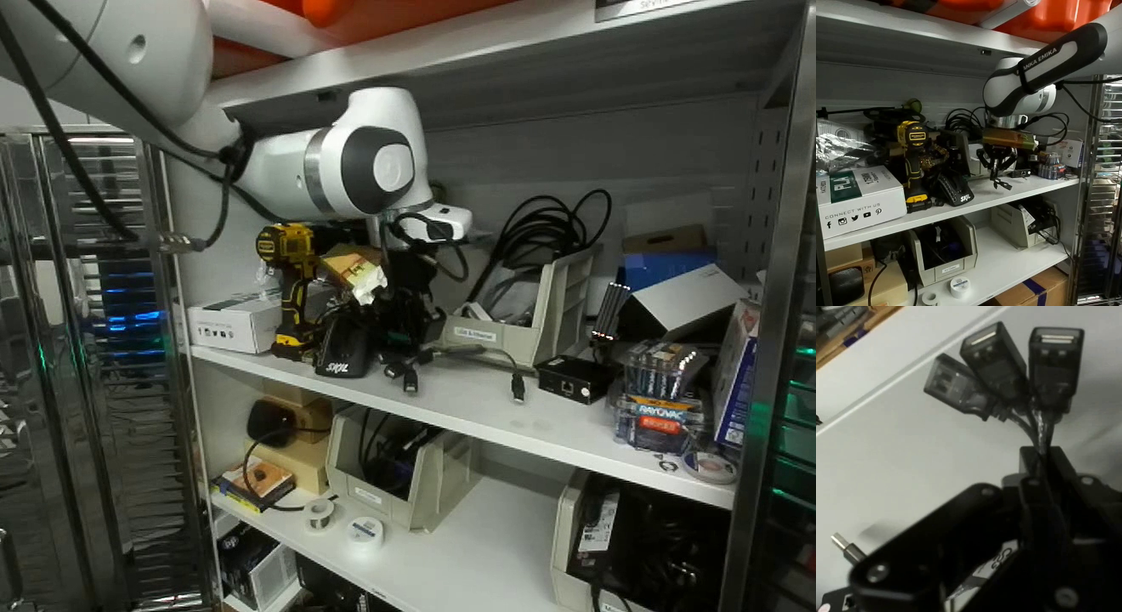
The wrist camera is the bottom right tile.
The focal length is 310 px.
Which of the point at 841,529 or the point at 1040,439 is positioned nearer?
the point at 1040,439

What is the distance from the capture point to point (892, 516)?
0.243 meters

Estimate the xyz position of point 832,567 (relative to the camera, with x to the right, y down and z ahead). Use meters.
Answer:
(-0.115, 0.092, 0.275)

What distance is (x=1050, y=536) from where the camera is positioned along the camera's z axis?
87 millimetres

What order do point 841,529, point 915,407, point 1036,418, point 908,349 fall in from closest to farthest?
1. point 1036,418
2. point 915,407
3. point 841,529
4. point 908,349

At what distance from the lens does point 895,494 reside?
0.756 feet

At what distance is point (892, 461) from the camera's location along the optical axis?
0.701ft

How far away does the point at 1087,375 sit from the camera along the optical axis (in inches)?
7.11

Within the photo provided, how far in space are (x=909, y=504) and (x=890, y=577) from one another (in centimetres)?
15.7

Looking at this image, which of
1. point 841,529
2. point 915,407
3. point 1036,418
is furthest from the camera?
point 841,529

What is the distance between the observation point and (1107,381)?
18.3cm

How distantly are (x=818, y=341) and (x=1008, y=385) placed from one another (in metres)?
0.784

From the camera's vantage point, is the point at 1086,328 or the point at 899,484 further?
the point at 899,484

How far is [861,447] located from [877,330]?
324mm

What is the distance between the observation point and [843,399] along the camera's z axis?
51.3 cm

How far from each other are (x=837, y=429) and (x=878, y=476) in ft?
0.136

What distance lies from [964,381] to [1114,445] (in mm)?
124

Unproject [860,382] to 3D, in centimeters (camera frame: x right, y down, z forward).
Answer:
(-16.8, -12.0, 50.1)

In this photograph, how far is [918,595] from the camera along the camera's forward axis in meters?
0.076

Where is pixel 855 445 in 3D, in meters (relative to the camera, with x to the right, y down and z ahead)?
(-0.072, -0.009, 0.206)

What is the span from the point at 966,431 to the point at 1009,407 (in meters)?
0.053

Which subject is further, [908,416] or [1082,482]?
[908,416]

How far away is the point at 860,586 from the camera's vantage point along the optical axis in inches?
3.13
